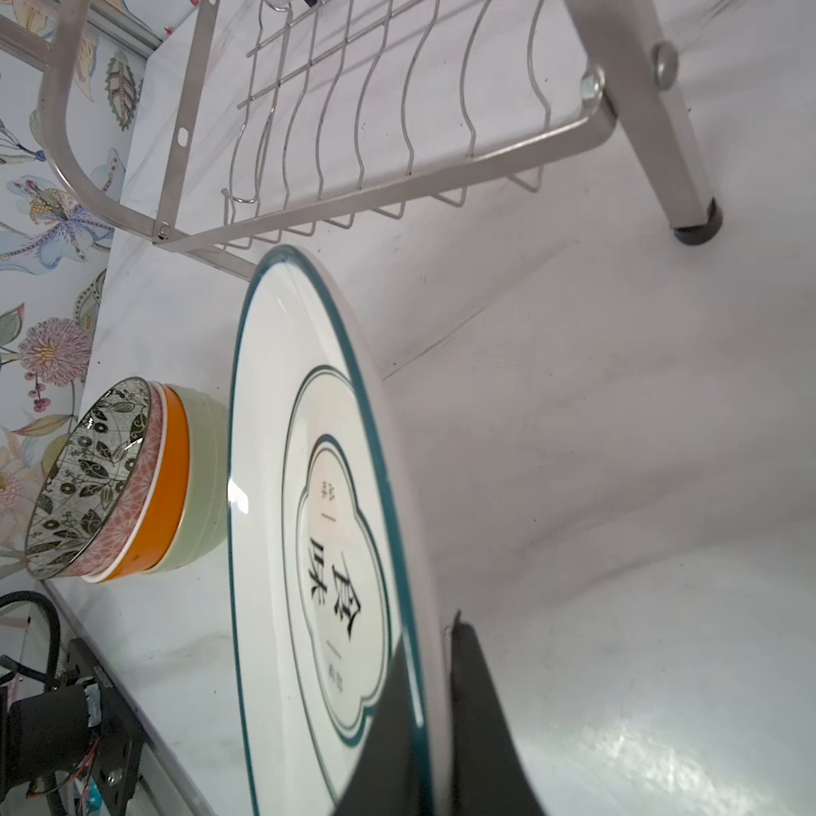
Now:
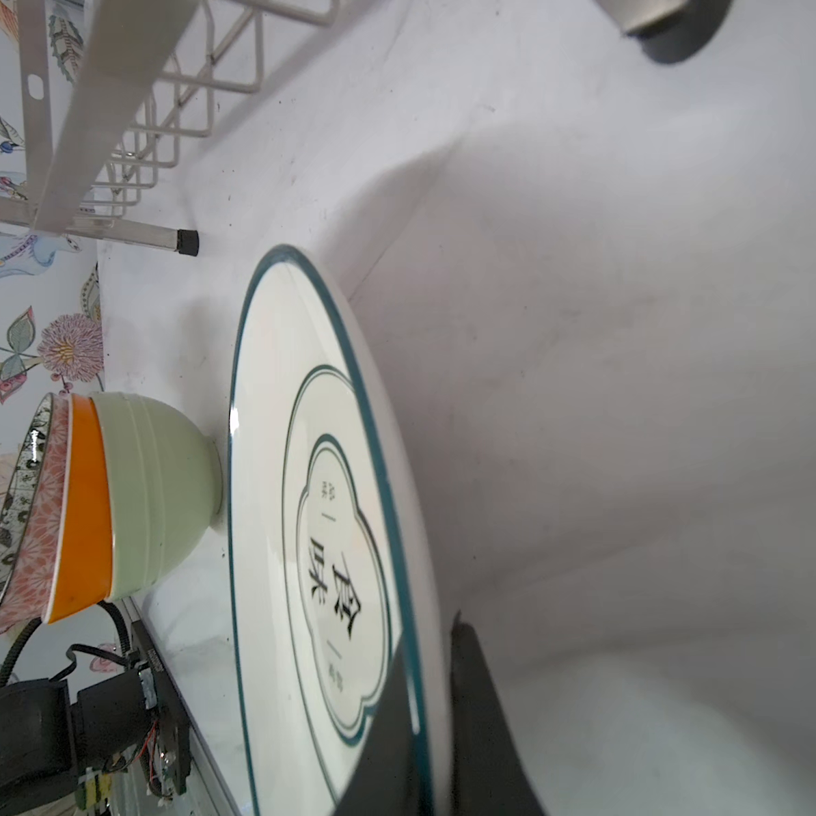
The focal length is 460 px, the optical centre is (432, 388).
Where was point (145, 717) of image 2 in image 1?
[83, 738]
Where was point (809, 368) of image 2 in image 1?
[753, 398]
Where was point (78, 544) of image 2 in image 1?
[159, 506]
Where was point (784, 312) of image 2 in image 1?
[742, 371]
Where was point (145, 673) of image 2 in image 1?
[91, 688]
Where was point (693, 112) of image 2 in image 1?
[701, 270]
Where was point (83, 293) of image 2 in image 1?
[78, 301]
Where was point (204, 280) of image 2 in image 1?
hidden
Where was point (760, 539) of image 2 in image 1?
[727, 486]
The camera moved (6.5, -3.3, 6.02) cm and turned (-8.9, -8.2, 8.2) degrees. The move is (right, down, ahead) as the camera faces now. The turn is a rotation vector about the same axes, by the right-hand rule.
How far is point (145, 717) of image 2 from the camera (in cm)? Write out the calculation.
Match in image 1: (83, 738)
Lens distortion: small, but non-square pixels can throw off triangulation
Estimated depth ~ 44.4 cm
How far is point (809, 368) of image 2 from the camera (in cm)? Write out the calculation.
Match in image 1: (753, 398)
Lens distortion: small
With the camera's turn undone = (753, 398) rotated by (8.9, 8.2, -8.2) degrees = (862, 265)
Disparity in y = 265 - 368 = -103 px
Pixels from centre = 265 - 388 = -123 px
Depth = (focal length * move down - pixels from centre * move ahead) / disparity = (460 * (-3.3) - (-123) * 6.02) / (-103) = (-1518 - (-740.46)) / (-103) = -777.54 / (-103) = 7.5 cm
